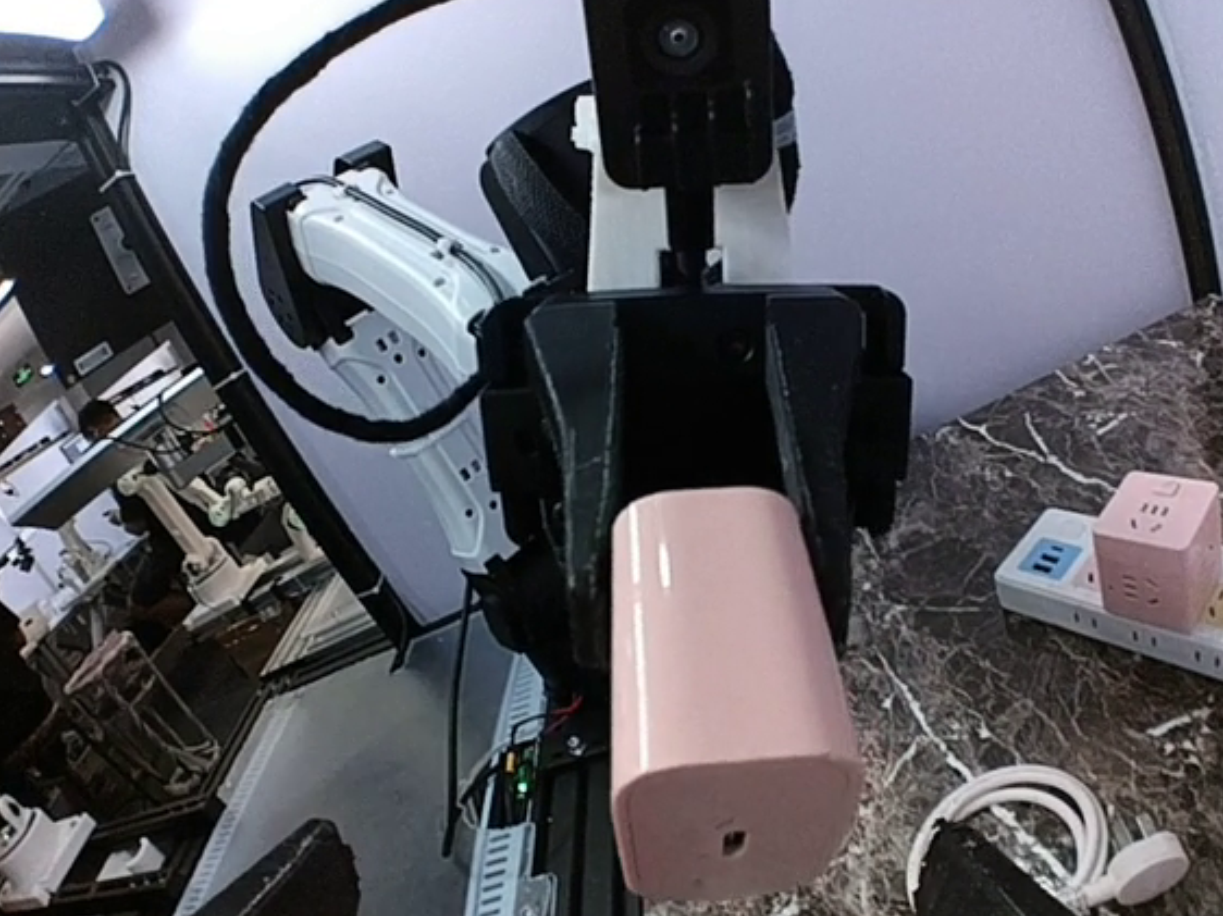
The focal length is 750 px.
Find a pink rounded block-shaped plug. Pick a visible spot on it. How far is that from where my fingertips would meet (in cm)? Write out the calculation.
Where the fingertips would meet: at (639, 871), depth ≈ 9.4 cm
Pink rounded block-shaped plug: at (736, 758), depth ≈ 7.0 cm
Ahead = object depth - fingertip depth = 7.0 - 9.4 = -2.4 cm
Right of the fingertips ≈ 0.9 cm
Down from the fingertips ≈ -2.6 cm
Total distance = √(ahead² + right² + down²) = √((-2.4)² + 0.9² + (-2.6)²) = 3.7 cm
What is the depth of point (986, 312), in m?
0.69
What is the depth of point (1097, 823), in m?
0.28
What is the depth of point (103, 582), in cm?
289.0
